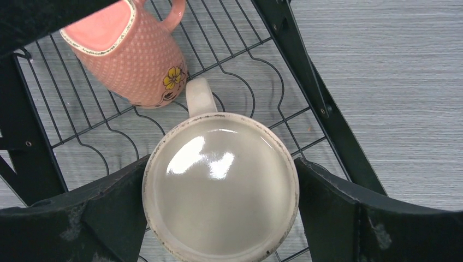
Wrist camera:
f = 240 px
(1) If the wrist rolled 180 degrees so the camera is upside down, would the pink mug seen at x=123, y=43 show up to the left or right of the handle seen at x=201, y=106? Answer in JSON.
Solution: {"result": "right"}
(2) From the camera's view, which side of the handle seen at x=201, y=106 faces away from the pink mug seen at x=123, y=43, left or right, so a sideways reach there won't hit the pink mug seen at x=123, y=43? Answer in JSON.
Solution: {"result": "right"}
